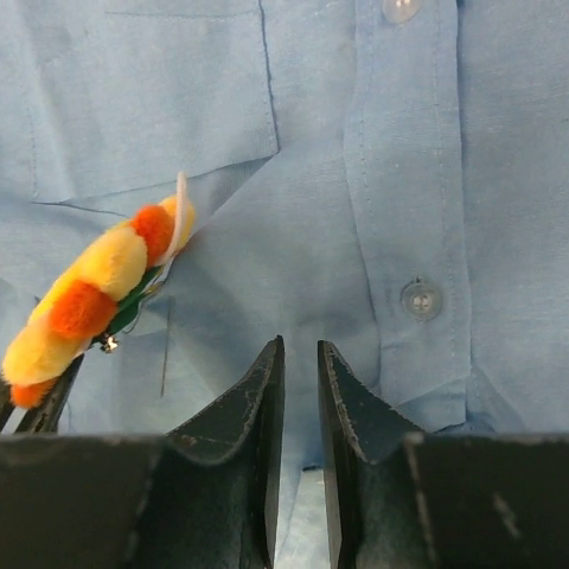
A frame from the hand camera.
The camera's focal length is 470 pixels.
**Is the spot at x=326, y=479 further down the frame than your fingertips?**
yes

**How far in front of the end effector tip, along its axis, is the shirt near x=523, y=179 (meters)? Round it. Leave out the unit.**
0.02

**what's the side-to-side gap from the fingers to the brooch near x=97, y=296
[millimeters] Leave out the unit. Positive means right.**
-46

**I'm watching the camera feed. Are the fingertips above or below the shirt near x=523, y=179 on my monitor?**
below

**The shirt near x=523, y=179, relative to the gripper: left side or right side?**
right

